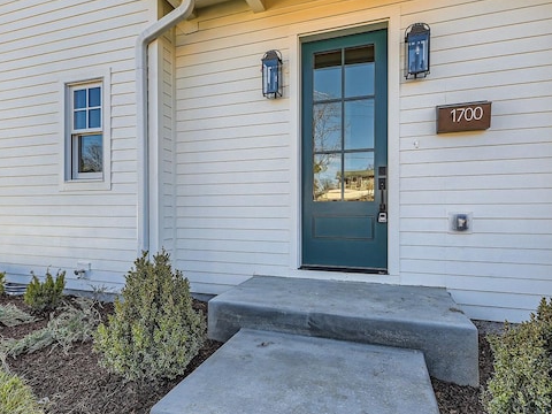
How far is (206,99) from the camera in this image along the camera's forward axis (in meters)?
3.70

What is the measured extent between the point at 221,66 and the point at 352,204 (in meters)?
2.01

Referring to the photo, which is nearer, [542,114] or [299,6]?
[542,114]

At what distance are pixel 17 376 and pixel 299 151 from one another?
2776 mm

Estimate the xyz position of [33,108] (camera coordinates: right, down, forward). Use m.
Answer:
(-2.99, -1.22, 4.34)

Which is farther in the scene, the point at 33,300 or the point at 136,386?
the point at 33,300

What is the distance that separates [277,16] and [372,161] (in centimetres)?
174

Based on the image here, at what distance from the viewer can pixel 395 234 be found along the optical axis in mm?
2999

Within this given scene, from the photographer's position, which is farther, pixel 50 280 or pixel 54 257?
pixel 54 257

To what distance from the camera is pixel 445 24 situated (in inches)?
111

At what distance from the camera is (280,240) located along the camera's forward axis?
134 inches

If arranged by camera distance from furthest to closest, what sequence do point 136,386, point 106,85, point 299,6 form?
point 106,85, point 299,6, point 136,386

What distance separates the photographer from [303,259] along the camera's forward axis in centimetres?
340

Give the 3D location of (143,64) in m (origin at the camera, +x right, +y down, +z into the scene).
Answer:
(-1.39, -1.49, 3.63)

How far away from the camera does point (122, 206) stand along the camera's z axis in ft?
12.7

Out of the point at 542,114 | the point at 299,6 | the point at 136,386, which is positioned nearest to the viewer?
the point at 136,386

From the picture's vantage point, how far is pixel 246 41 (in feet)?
11.5

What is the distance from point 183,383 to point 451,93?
9.56 feet

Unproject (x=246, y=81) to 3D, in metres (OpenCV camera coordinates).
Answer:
(-0.30, -1.30, 3.52)

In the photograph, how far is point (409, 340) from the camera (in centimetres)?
211

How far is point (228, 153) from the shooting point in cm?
360

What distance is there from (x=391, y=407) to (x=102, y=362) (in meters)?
1.79

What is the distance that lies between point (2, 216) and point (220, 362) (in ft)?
14.0
